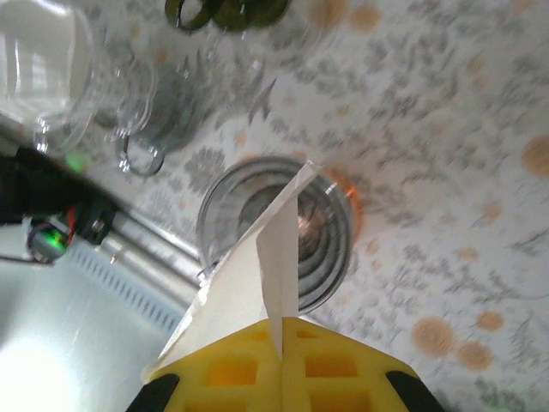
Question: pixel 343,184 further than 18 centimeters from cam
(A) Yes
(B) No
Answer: A

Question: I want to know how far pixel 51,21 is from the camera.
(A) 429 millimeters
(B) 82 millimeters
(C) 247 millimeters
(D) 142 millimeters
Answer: C

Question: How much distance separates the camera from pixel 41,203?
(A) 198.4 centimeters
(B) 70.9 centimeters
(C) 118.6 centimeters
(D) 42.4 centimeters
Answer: D

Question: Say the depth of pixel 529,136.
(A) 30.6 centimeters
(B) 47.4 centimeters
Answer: A

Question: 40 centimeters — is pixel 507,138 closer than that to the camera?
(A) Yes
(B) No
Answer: A

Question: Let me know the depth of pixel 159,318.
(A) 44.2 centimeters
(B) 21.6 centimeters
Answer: A

